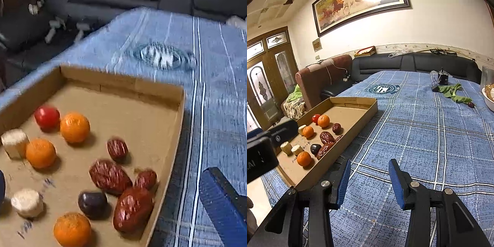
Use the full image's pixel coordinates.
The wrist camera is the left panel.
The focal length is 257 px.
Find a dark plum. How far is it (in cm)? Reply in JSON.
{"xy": [92, 203], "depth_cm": 21.3}
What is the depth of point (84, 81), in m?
0.41
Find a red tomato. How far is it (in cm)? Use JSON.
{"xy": [46, 118], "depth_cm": 31.3}
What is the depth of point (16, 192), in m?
0.24
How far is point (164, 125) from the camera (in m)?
0.34
